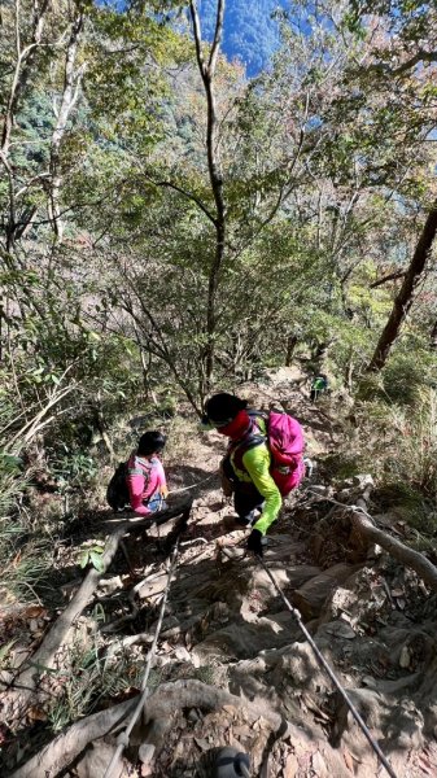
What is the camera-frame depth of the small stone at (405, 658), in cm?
236.3
